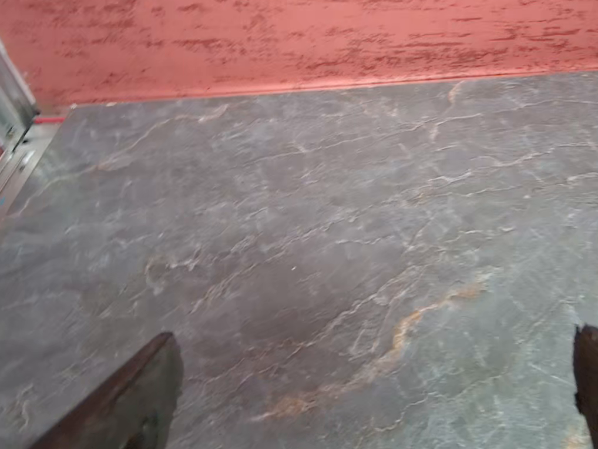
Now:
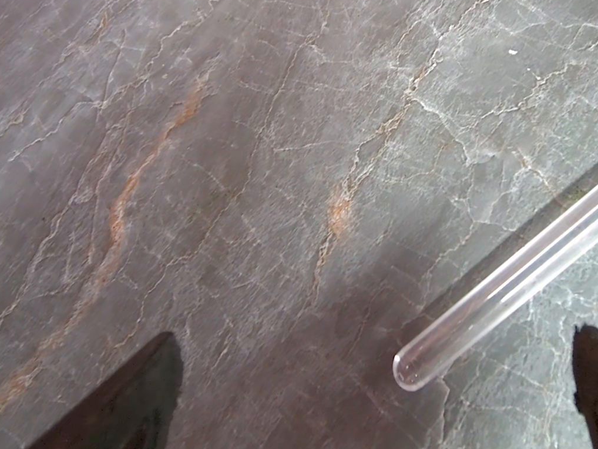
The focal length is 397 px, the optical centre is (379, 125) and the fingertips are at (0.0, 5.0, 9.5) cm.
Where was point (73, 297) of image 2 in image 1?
[354, 368]
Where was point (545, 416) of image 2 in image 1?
out of view
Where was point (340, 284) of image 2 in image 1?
out of view
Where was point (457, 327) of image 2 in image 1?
out of view
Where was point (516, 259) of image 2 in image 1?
out of view
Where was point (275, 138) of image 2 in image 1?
[530, 354]
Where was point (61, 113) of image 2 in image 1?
[380, 234]
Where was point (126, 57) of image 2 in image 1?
[432, 227]
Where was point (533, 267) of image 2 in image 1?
out of view
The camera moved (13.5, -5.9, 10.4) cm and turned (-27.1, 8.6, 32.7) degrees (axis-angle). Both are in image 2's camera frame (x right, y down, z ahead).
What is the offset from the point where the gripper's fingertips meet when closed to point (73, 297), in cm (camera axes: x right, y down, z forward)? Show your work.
In image 1: (354, 368)
Lens distortion: small
Corrected for the turn = (354, 368) rotated by (27.1, -8.6, -32.7) degrees = (372, 158)
Parallax in x = 372 - 73 = 299 px
Pixels from centre = 372 - 379 = -7 px
Depth = (focal length · move right - pixels from centre · move ahead) / parallax = (397 · 13.5 - (-7) · 10.4) / 299 = (5359.5 - (-72.8)) / 299 = 5432.3 / 299 = 18.2 cm
Right of the camera ≈ -14.1 cm
Down from the camera ≈ 7.4 cm
From the fingertips = (right, down, depth) - fingertips = (-14.1, 7.4, 18.2) - (0.0, 5.0, 9.5) = (-14.1, 2.4, 8.7) cm
Between the fingers? no
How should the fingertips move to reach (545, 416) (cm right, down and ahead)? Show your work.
In image 1: out of view, so can't triangulate
Estimated depth ≈ 14.3 cm
Right of the camera ≈ 6.0 cm
Down from the camera ≈ 9.9 cm
From the fingertips = (right, down, depth) - fingertips = (6.0, 9.9, 14.3) - (0.0, 5.0, 9.5) = (6.0, 4.9, 4.8) cm
Between the fingers? no
